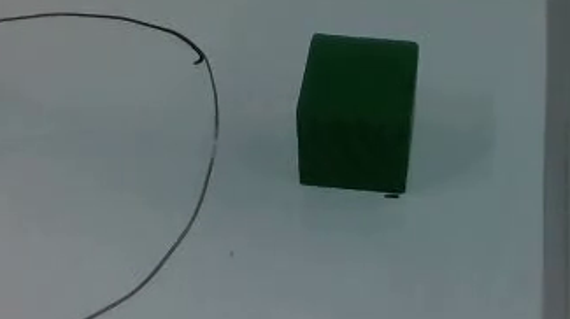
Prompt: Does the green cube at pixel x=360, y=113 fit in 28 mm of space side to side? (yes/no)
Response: No

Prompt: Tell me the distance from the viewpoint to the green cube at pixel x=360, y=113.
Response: About 0.449 m.

